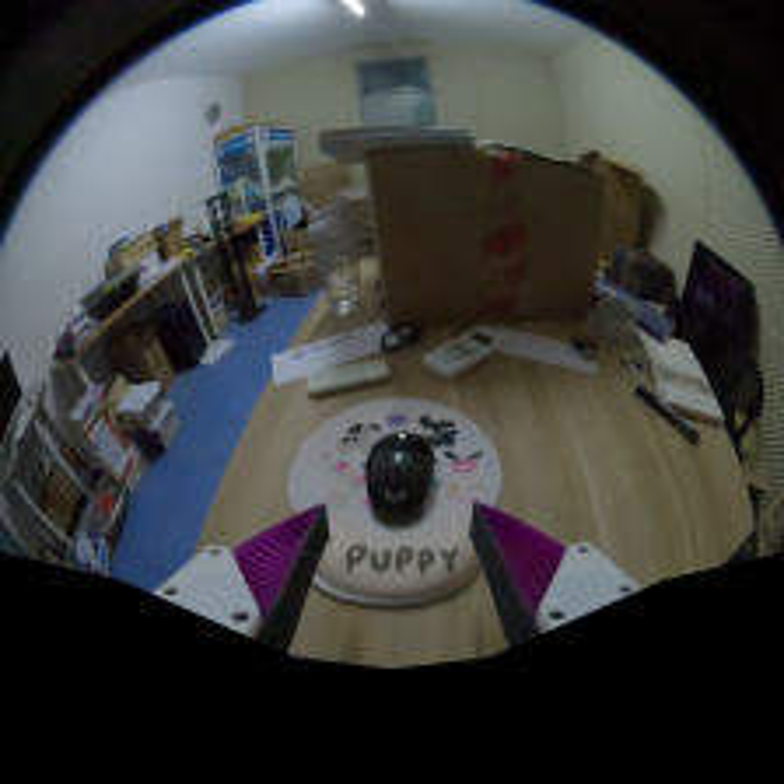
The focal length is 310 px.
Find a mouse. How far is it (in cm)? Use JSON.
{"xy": [397, 470], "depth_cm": 28.0}
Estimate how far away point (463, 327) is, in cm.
53.0
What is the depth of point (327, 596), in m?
0.223
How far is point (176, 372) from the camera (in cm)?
191.0
